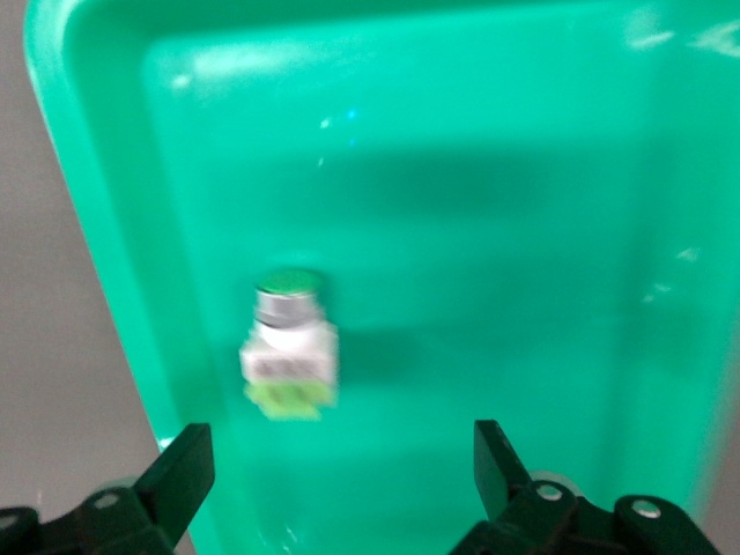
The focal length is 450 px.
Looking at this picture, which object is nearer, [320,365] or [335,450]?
[320,365]

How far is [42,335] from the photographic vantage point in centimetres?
21.9

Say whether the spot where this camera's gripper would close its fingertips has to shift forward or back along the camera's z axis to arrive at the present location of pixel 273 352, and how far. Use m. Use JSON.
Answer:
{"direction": "forward", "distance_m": 0.030}

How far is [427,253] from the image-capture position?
20.5cm

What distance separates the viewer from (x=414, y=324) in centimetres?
21.9

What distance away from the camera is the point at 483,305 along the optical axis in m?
0.215

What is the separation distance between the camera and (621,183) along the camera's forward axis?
0.193 m

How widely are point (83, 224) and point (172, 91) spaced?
2.48 inches

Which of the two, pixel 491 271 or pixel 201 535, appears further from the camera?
pixel 201 535

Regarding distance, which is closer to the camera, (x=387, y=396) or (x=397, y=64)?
(x=397, y=64)

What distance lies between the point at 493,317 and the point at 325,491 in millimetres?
142

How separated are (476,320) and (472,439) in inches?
2.91

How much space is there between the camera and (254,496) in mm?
258

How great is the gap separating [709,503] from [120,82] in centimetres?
37.7

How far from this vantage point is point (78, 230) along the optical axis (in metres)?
0.199

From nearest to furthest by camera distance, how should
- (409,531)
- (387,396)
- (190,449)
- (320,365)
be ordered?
(190,449) → (320,365) → (387,396) → (409,531)

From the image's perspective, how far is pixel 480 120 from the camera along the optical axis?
18.3cm

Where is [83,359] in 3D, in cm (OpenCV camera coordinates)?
(-14.6, 3.9, 22.4)

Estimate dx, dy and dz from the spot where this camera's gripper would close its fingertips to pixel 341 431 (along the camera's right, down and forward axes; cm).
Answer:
(-0.7, 1.9, 7.9)

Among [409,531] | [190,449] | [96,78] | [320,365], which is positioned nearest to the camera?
[190,449]

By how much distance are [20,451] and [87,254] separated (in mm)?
131

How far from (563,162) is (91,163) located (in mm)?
187

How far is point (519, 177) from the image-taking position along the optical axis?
0.192 meters

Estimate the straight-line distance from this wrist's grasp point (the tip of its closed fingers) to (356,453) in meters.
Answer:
0.092

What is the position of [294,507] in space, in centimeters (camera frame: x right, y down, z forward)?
(-4.7, 13.3, 26.4)

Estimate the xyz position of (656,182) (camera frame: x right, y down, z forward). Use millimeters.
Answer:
(123, -44, 193)

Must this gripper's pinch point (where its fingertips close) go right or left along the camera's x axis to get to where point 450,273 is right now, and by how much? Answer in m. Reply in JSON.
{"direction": "right", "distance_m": 0.046}
